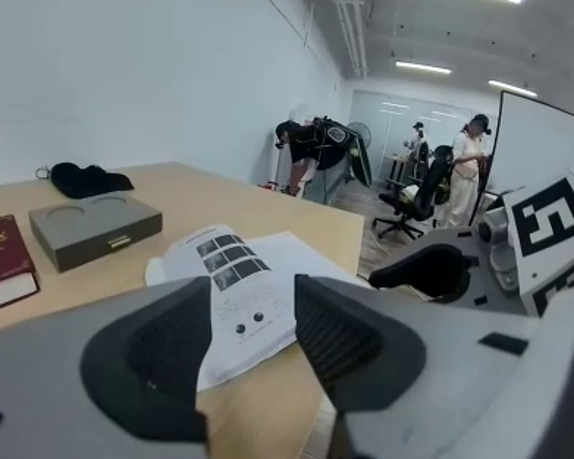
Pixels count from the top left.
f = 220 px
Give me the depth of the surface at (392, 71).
It's about 4.09 m away.

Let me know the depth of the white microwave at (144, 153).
I can't spot any white microwave.

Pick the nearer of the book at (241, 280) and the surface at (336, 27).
It's the book at (241, 280).

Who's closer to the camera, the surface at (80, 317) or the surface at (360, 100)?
It looks like the surface at (80, 317) is nearer.

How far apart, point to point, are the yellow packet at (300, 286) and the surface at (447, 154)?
No yellow packet in view, so I can't say.

